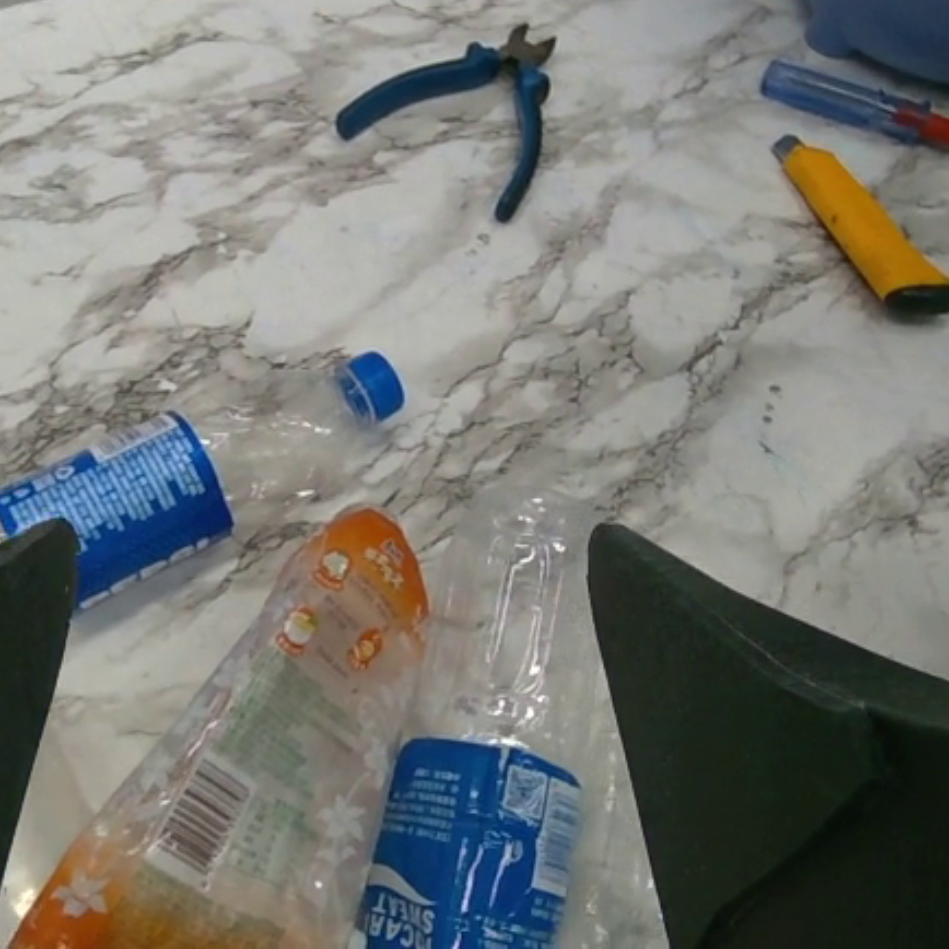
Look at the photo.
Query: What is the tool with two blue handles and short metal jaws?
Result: A pair of cutting pliers
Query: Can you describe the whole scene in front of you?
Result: Several empty drink containers with blue or orange labels lie on a white, marble-patterned surface, close to my dark gripper jaws. Farther away are blue-handled cutting pliers, a yellow tool with a dark end, and a clear blue and red handle. Part of a blue object shows in the top right corner.
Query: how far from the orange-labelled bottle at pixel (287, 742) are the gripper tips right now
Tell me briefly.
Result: 141 millimeters in a straight line.
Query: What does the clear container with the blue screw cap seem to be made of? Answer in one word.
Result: Plastic
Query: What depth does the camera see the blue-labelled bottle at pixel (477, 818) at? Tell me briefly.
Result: 264 millimeters from the camera.
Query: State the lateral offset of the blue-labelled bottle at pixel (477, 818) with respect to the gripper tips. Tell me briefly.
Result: Estimate: 40 millimeters to the right.
